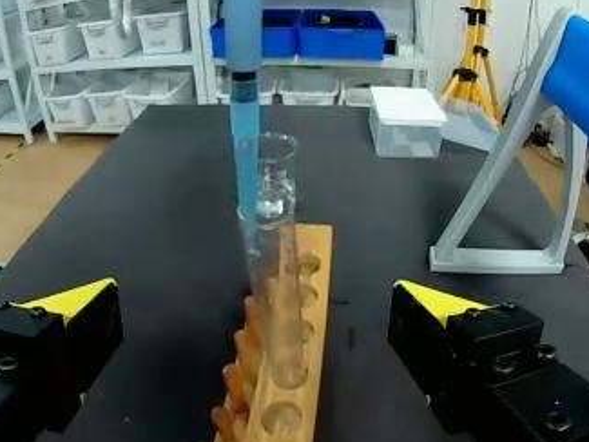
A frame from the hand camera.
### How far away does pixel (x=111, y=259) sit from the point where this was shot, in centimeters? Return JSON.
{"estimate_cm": 39.1}

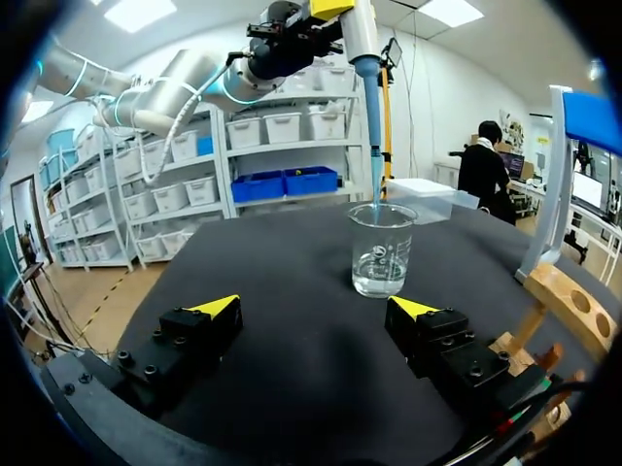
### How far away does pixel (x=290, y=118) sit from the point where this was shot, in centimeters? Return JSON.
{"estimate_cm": 141.8}

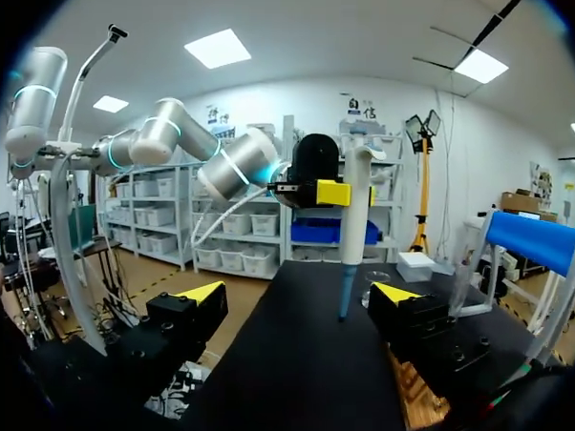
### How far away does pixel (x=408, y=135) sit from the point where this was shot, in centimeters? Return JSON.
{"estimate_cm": 190.5}

